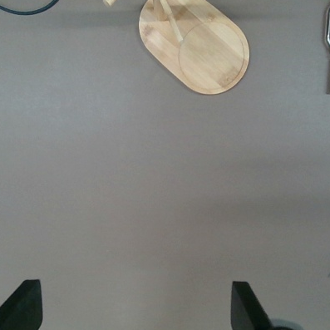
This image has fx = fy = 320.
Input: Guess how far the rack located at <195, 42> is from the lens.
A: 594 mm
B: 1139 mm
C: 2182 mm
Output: A
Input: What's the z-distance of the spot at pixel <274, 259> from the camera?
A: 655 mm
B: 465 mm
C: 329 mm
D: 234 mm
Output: A
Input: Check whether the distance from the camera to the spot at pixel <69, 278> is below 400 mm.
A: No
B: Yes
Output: A
